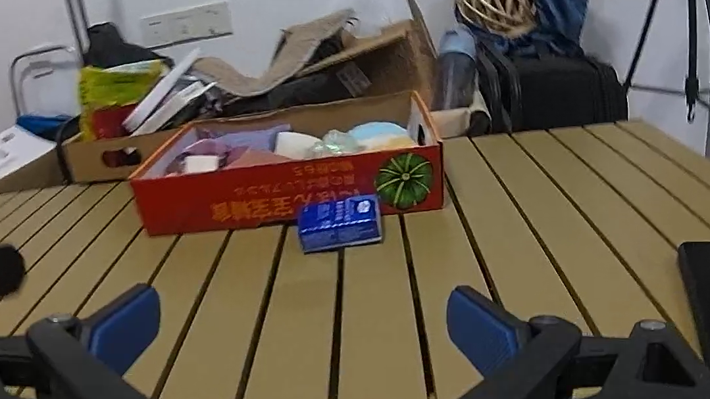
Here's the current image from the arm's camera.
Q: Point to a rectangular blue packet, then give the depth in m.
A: (339,223), 0.441 meters
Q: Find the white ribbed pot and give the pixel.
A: I can't answer that: there isn't a white ribbed pot in the photo.
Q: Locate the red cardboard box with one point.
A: (264,204)
